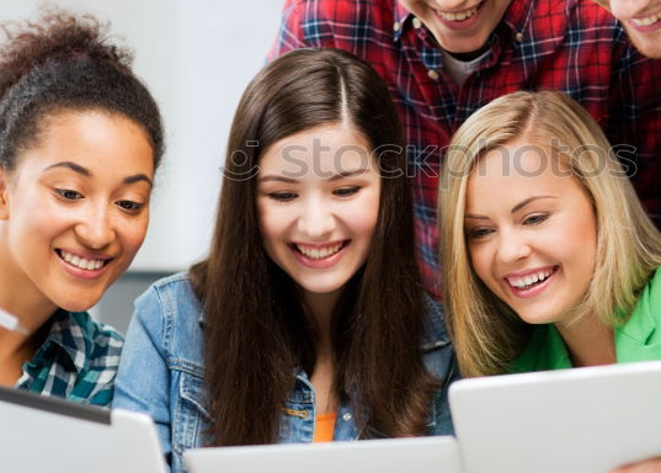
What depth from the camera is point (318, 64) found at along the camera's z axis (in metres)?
1.97

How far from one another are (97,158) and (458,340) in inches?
24.4

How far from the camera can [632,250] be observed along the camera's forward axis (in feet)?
6.10

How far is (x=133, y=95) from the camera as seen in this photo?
6.58ft

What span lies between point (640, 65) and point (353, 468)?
1079 mm

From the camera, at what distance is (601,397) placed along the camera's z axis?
1205 millimetres

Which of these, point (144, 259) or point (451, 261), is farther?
point (144, 259)

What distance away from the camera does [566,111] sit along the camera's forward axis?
193cm

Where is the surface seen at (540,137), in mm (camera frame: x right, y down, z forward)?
(328, -154, 1889)

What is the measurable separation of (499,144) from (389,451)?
70cm

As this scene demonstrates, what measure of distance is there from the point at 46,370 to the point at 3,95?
457 millimetres

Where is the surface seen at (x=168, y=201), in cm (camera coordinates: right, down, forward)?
(-52, -11, 401)

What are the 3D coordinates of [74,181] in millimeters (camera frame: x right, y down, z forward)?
(-385, -84, 1886)

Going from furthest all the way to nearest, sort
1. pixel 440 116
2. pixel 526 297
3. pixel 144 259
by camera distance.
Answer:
pixel 144 259, pixel 440 116, pixel 526 297

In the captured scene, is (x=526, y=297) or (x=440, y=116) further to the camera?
(x=440, y=116)

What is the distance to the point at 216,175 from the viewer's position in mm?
3897

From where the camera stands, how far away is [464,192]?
188 centimetres

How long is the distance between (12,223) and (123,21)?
86.0 inches

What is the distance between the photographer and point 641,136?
2155mm

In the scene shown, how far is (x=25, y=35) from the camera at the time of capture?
2.07m

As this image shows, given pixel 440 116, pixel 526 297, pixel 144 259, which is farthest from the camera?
pixel 144 259

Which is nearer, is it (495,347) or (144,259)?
(495,347)

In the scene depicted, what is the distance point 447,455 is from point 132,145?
0.84 m
